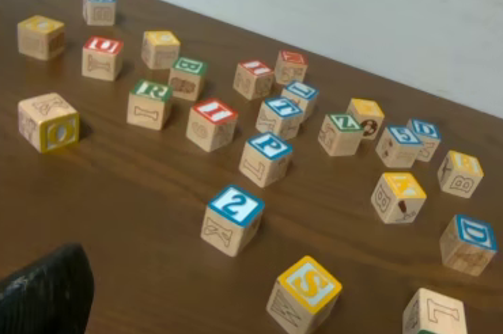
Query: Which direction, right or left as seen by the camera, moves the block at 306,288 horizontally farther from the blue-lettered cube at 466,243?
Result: left
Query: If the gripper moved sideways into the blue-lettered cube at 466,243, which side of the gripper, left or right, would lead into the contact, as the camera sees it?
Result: right
